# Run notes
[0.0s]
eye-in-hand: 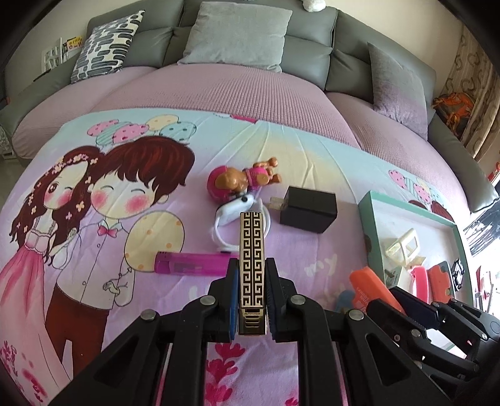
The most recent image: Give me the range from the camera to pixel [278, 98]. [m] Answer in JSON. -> {"result_m": 0.412}
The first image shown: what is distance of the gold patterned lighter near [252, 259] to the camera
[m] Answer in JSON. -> {"result_m": 0.111}
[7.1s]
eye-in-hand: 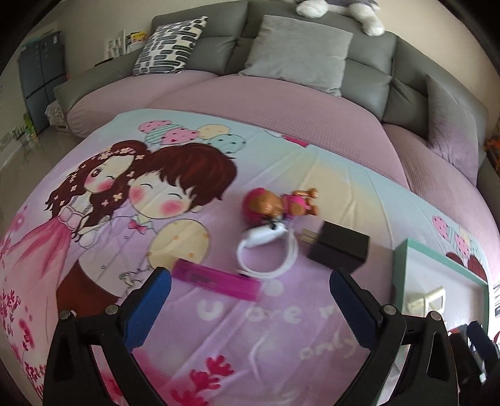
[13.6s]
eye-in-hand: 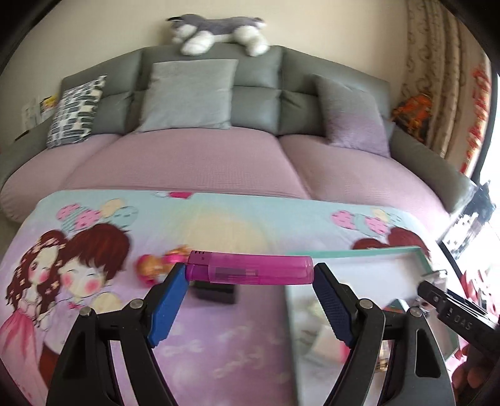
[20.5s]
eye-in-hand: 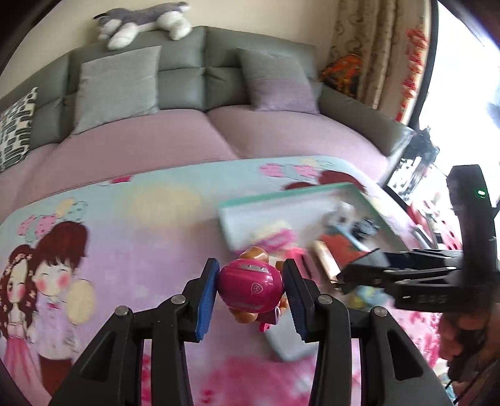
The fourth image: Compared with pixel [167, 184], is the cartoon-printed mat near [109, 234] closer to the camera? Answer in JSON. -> {"result": true}
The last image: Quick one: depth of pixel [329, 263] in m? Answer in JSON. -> {"result_m": 0.237}
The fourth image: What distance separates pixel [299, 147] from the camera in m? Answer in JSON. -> {"result_m": 0.554}
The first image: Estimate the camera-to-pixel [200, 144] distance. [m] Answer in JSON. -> {"result_m": 0.247}
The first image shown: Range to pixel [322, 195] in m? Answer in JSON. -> {"result_m": 0.181}
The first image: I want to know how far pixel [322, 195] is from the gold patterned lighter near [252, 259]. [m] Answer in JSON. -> {"result_m": 0.110}
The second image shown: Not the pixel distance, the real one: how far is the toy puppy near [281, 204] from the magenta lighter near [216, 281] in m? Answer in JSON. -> {"result_m": 0.092}
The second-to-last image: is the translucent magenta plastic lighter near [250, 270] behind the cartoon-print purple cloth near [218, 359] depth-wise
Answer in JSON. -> {"result": false}
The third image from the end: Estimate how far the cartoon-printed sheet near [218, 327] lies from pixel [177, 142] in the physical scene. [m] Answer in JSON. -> {"result_m": 0.265}
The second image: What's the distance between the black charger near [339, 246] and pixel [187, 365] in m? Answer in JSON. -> {"result_m": 0.164}
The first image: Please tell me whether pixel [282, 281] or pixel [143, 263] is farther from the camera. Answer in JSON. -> {"result": "pixel [143, 263]"}
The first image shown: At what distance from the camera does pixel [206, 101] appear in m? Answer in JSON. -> {"result_m": 0.356}
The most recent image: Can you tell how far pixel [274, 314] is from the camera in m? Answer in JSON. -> {"result_m": 0.116}
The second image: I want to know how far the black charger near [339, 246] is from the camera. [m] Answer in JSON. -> {"result_m": 0.153}
